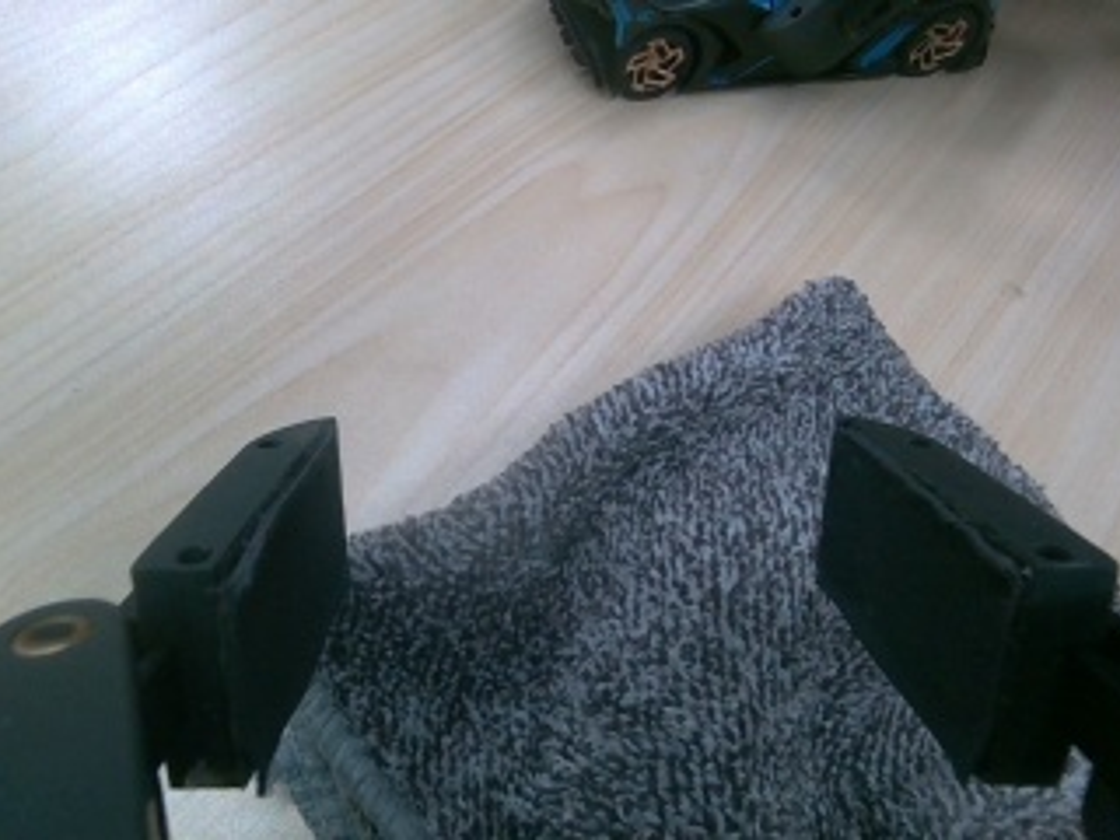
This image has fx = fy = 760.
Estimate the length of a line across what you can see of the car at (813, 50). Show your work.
Physical span ≈ 12.8 cm
Endpoints: (572, 50), (985, 50)
Span in pixels = 985 - 572 = 413 px
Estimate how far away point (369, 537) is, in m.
0.123
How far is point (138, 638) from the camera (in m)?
0.066
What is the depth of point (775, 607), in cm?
11.9
